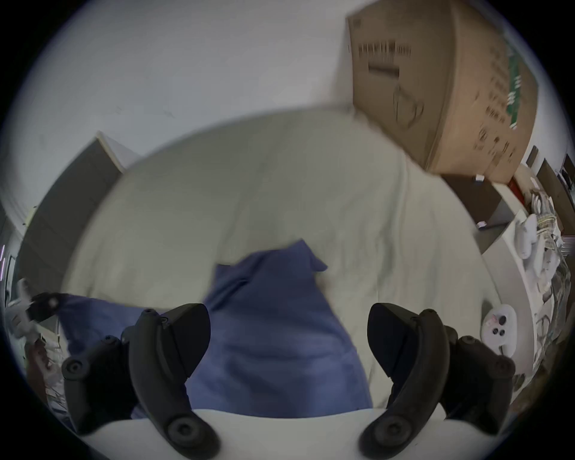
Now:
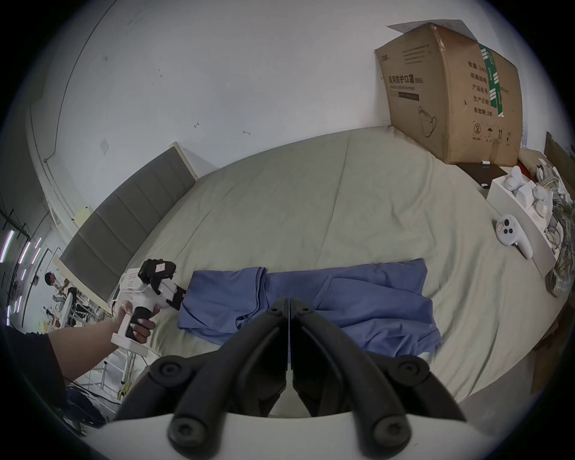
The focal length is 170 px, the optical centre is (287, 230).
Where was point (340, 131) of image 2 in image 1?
[283, 108]
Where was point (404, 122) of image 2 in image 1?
[372, 102]
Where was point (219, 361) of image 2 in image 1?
on the gripper
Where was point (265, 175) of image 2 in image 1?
[164, 180]
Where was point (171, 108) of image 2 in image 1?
out of view
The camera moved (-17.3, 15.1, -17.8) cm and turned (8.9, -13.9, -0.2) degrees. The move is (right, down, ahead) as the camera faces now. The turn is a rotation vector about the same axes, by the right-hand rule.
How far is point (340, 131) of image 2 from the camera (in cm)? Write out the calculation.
Same point in image 1: (283, 108)
Lens distortion: too large to triangulate
Estimated depth: about 89.9 cm
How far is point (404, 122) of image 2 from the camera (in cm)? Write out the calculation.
Same point in image 1: (372, 102)
Lens distortion: too large to triangulate
Estimated depth: about 60.7 cm
